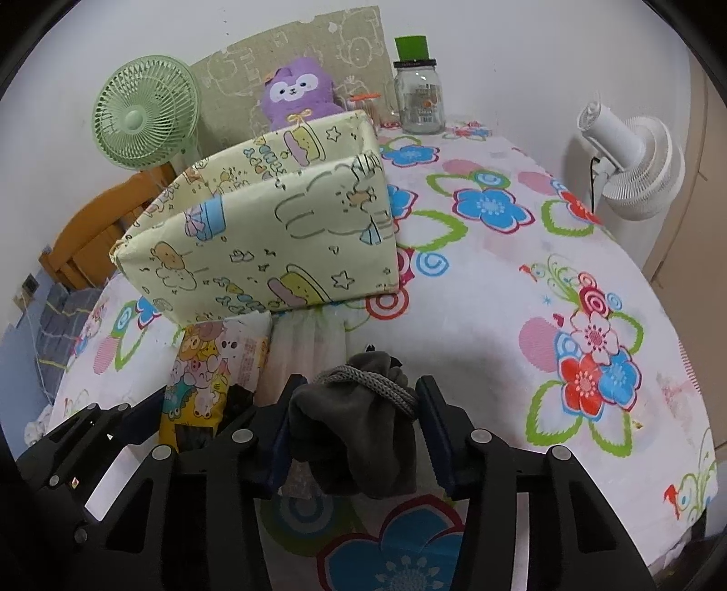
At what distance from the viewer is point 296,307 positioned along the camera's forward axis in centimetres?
19.1

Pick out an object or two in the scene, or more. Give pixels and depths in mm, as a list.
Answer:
- grey drawstring pouch (358, 436): 83 mm
- folded pale cloths (309, 336): 180 mm
- flowered tablecloth (522, 291): 169 mm

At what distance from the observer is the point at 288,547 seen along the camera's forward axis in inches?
3.95

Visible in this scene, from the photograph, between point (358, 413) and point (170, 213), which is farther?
point (170, 213)

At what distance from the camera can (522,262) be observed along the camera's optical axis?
18.5cm

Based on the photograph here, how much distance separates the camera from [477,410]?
129mm

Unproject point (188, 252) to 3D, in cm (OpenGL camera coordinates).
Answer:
(-10.2, 3.4, -14.1)

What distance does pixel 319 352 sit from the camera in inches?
6.68

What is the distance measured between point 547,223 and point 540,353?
142 millimetres

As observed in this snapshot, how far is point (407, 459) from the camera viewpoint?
9.7cm

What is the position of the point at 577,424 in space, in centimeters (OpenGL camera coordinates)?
(11.6, -6.1, -10.8)

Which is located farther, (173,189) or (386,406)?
(173,189)

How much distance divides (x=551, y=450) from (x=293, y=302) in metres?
0.168

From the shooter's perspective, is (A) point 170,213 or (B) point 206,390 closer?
(B) point 206,390

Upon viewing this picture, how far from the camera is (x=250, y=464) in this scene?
6.7cm

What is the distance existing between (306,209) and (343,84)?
504mm

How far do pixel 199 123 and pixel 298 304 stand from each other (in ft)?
1.957

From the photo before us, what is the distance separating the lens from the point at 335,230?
0.472 ft
